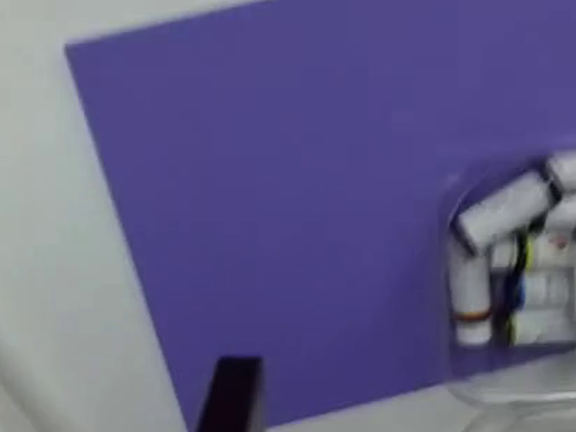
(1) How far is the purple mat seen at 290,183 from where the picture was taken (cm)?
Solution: roughly 59.0 centimeters
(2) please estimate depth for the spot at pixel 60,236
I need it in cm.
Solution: roughly 59.0 centimeters
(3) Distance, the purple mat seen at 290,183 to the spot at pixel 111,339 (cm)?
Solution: roughly 14.1 centimeters
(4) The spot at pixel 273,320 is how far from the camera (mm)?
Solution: roughly 613 millimeters
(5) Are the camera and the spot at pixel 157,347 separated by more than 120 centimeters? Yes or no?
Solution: no
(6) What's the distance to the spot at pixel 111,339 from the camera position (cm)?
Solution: roughly 61.0 centimeters
